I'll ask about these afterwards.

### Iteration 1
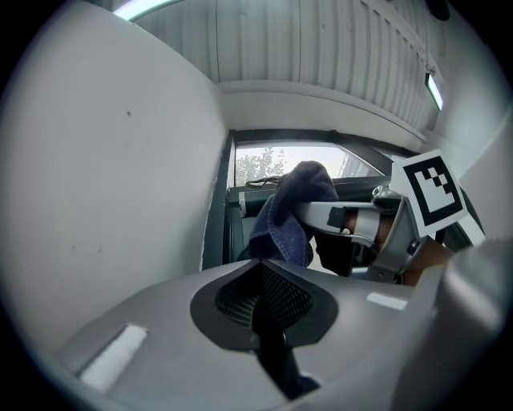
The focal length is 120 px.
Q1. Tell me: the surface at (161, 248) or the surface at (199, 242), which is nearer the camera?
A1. surface at (161, 248)

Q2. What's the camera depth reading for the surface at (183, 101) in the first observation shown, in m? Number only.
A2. 0.139

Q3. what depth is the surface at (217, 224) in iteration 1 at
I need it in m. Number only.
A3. 0.208


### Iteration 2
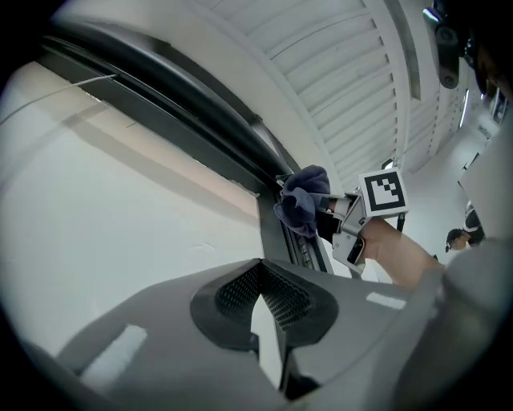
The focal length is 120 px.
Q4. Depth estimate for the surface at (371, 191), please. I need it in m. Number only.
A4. 0.133

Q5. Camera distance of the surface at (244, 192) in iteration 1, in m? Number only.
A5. 0.243

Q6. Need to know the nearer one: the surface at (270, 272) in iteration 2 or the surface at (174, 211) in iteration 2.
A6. surface at (270, 272) in iteration 2

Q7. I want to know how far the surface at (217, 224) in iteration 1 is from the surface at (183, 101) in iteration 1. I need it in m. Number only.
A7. 0.214

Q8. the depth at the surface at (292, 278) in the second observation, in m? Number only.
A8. 0.070

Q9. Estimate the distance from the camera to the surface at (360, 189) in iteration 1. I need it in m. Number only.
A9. 0.258

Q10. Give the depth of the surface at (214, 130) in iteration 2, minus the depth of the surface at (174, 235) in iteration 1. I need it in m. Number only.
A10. 0.049

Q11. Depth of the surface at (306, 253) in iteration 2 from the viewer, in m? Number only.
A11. 0.201

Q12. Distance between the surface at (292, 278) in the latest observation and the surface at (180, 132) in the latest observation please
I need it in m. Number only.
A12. 0.228

